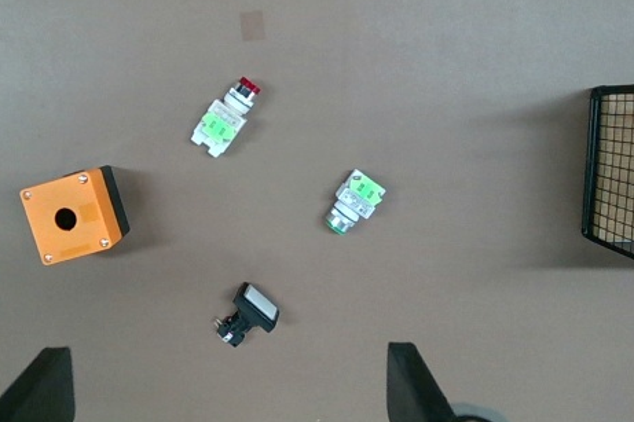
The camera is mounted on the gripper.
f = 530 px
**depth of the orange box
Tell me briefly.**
From the lens, the orange box is about 0.49 m away.

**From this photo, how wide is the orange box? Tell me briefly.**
The span of the orange box from edge to edge is 0.09 m.

